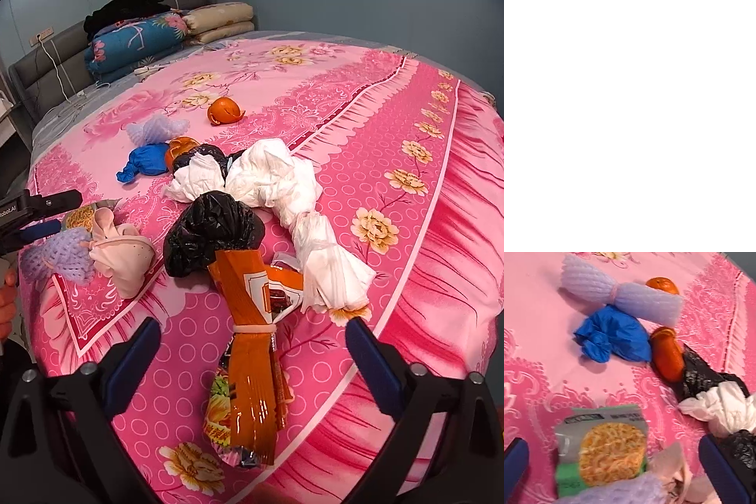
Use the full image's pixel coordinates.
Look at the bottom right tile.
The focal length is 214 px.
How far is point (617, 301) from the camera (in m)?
0.23
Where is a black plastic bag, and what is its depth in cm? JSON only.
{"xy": [703, 377], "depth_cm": 21.9}
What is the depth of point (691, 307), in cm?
37.9
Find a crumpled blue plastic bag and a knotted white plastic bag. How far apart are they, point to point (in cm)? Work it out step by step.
Crumpled blue plastic bag: at (613, 339), depth ≈ 21.0 cm
Knotted white plastic bag: at (734, 410), depth ≈ 20.4 cm
Gap across the image ≈ 15.2 cm
Depth gap = 21.0 − 20.4 = 0.6 cm
Straight-line distance = √(gap across the image² + depth gap²) = √(15.2² + 0.6²) = 15.2 cm
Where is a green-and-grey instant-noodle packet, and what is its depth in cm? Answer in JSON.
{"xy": [603, 452], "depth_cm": 12.1}
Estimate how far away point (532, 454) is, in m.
0.14
